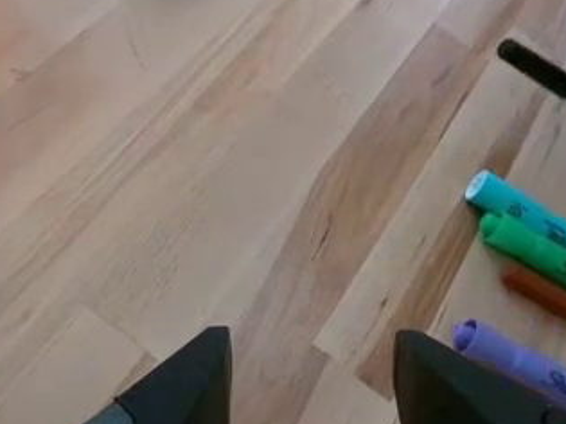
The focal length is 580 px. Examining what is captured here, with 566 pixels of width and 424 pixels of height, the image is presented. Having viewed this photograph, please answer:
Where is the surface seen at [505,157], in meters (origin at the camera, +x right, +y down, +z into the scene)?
(0.132, -0.032, 0.351)

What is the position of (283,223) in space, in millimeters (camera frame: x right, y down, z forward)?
(0, 6, 280)

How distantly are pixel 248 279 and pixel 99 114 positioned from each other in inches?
4.10

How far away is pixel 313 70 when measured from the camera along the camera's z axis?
33.1 centimetres

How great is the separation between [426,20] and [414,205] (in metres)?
0.138

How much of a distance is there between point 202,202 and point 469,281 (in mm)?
144

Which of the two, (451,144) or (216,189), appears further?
(451,144)

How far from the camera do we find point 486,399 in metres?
0.076

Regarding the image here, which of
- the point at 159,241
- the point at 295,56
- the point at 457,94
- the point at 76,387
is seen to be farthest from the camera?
the point at 457,94

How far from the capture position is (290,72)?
1.063 feet

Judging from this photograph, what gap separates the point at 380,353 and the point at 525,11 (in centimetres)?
28.6

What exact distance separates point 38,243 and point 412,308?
0.174 m

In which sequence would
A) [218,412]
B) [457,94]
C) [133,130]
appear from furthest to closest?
1. [457,94]
2. [133,130]
3. [218,412]

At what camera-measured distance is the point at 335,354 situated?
0.850 feet

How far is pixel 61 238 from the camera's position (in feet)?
0.794

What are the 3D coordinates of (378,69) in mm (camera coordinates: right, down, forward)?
(55, -83, 348)

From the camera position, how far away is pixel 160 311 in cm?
24.2

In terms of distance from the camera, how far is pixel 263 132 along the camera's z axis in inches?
11.84

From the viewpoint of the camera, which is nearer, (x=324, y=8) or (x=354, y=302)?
(x=354, y=302)

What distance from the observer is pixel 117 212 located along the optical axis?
0.838 ft

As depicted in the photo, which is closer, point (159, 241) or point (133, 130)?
point (159, 241)

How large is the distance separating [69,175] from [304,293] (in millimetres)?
118

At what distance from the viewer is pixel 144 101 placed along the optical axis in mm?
286
